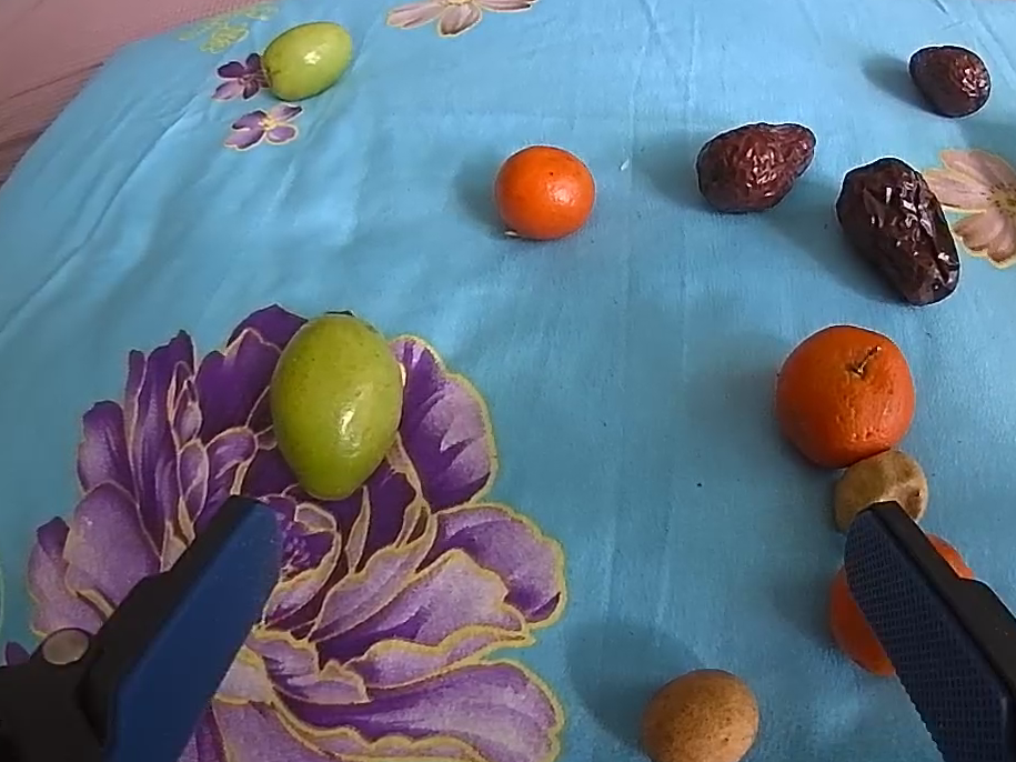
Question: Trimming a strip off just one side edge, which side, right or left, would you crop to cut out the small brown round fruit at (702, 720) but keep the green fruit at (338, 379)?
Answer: right

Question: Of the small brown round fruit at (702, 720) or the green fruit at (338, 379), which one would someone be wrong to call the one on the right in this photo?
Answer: the green fruit

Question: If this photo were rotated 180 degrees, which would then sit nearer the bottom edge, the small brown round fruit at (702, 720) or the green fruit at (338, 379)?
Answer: the green fruit

